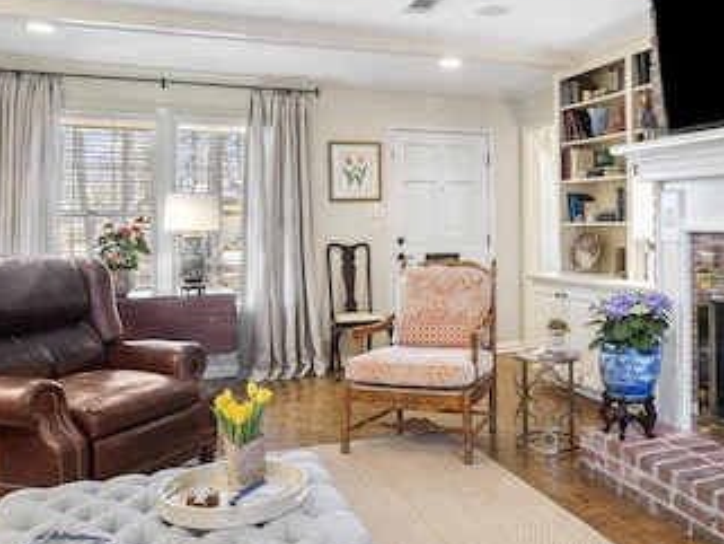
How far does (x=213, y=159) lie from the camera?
565 cm

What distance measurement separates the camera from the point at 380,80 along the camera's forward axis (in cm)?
560

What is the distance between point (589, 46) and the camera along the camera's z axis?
4510 millimetres

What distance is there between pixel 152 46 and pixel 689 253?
362cm

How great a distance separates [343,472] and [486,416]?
102 cm

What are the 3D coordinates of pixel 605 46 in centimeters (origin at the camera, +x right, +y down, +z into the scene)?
(164, -152, 442)

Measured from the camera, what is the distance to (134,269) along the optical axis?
519 cm

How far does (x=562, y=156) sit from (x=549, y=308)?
1128mm

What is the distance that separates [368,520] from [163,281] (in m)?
3.29

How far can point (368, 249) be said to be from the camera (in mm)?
5952

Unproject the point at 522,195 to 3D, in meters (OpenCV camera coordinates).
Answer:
(1.49, -0.71, 6.27)

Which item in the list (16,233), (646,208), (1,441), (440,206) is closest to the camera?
(1,441)

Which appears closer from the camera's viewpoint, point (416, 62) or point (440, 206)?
point (416, 62)

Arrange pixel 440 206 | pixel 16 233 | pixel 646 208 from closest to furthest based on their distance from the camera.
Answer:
pixel 646 208, pixel 16 233, pixel 440 206

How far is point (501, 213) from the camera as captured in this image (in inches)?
246

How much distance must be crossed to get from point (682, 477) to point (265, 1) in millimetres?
3142

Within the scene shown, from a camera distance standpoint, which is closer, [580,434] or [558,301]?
[580,434]

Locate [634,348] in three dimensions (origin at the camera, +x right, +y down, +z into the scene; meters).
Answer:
(1.21, 0.34, 2.97)

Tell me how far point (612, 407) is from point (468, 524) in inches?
36.0

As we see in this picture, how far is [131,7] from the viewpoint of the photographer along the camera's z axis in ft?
13.2

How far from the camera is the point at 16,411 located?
2883 millimetres

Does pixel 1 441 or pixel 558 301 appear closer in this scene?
pixel 1 441

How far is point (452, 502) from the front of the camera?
2.95m
